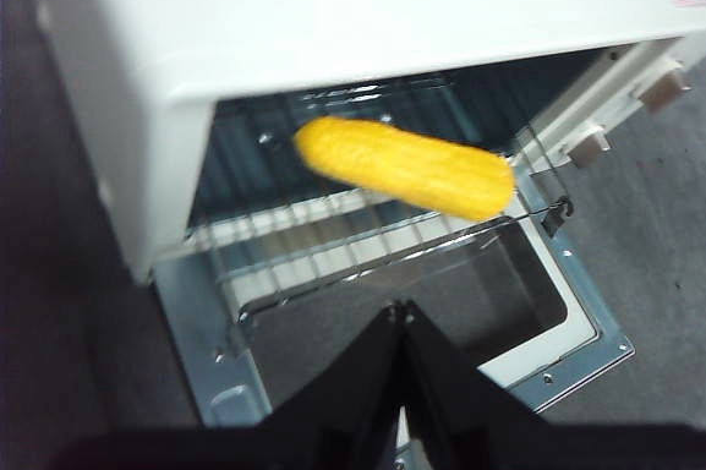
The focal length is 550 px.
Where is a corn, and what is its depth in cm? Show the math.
Location: (404, 169)
Opposite edges: (293, 137), (513, 195)
Size in pixels = sqrt((513 - 293)**2 + (195 - 137)**2) = 228 px
Actual size ~ 12.7 cm
Distance from the camera = focal length * actual size / size in pixels = 550 * 12.7 / 228 = 30.6 cm
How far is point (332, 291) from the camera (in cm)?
38.3
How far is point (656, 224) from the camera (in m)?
0.555
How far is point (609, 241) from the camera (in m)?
0.517
